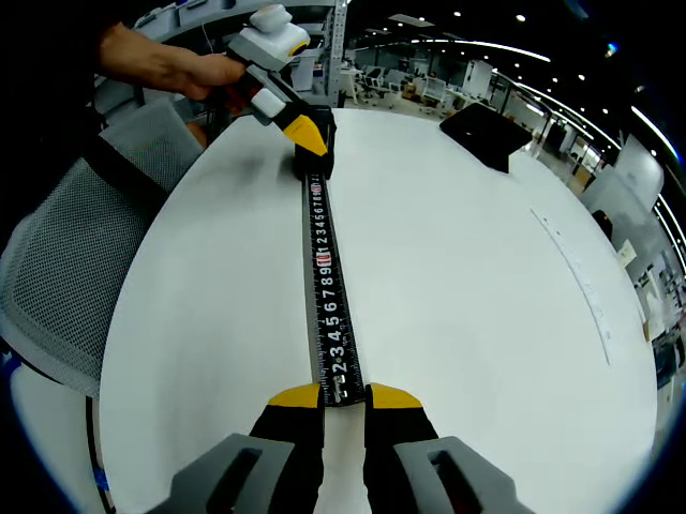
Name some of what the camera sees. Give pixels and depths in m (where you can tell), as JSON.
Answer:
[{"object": "mesh chair", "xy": [64, 278]}, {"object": "blade", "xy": [326, 278], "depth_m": 0.158}, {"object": "case", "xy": [326, 162], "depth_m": 0.242}]

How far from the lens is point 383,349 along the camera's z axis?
0.15 metres

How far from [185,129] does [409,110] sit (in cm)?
396.3

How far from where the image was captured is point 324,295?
0.484 feet

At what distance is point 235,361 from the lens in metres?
0.13

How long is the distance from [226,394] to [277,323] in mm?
62

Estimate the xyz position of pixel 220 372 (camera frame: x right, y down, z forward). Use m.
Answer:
(-0.084, 0.067, 0.124)

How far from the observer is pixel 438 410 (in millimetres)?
122

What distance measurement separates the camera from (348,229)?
0.682 feet

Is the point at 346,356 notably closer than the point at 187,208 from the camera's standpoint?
Yes

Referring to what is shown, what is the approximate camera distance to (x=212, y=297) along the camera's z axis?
0.15 metres

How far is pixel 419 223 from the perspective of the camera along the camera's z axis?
8.81 inches

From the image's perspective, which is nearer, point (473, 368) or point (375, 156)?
point (473, 368)

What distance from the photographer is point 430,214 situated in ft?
0.77

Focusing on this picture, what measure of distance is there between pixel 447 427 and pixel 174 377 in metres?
0.19

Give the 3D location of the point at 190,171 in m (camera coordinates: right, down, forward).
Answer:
(-0.249, -0.160, 0.275)

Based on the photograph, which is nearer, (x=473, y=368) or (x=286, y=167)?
(x=473, y=368)

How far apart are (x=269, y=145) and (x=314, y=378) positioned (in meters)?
0.36
